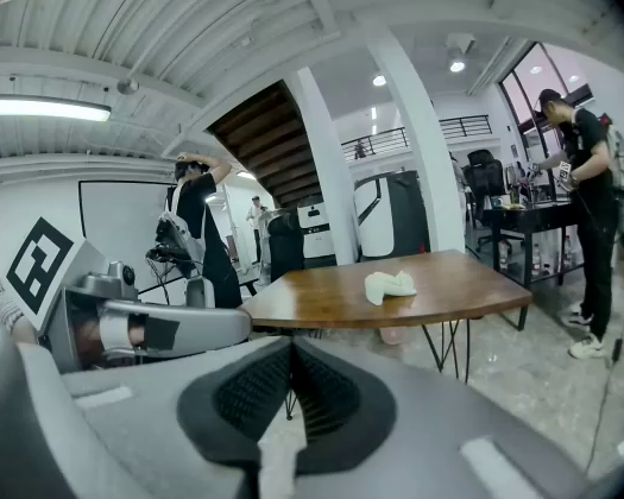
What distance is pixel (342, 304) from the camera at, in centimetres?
approximately 58.2 centimetres
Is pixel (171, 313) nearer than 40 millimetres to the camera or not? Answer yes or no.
no
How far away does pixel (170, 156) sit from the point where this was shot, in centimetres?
approximately 218.2 centimetres
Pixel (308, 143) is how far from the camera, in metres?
approximately 2.417 metres
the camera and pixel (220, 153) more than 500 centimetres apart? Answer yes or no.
no
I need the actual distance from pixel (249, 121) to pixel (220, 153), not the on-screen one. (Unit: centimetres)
approximately 109.1 centimetres
